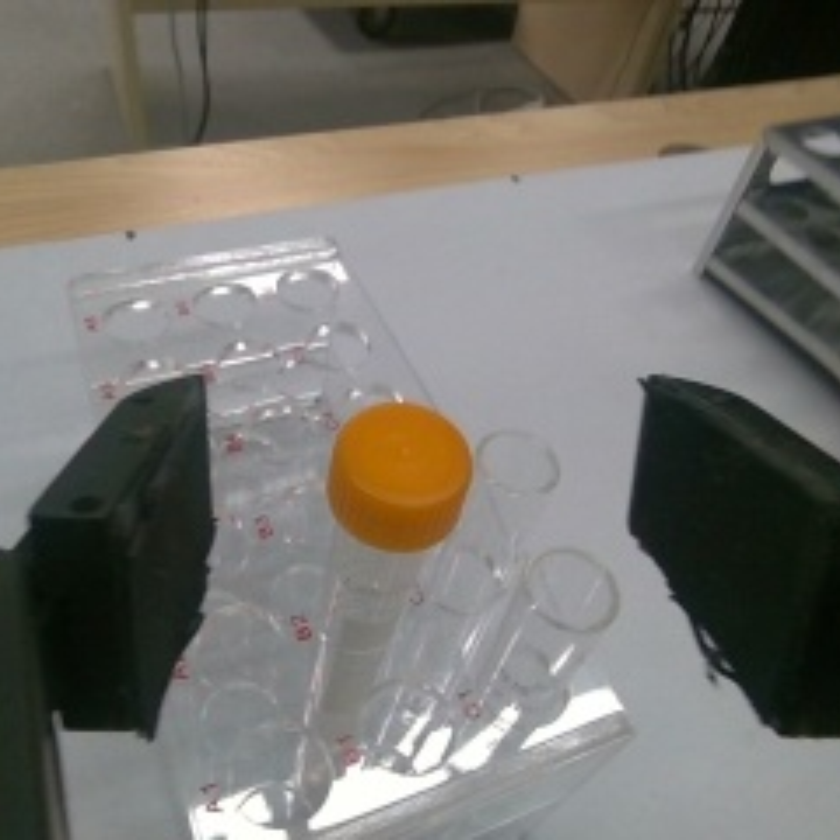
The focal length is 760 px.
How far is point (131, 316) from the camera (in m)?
0.202
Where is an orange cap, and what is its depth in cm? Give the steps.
Location: (400, 456)
Edge pixels: (380, 548), (416, 406)
Size in pixels = √((416 − 380)² + (548 − 406)²) = 146 px
Physical size ≈ 2.2 cm
Distance from the camera = focal length × physical size ÷ size in pixels = 760 × 2.2 ÷ 146 = 11.5 cm
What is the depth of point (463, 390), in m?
0.293
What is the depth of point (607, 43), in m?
1.802
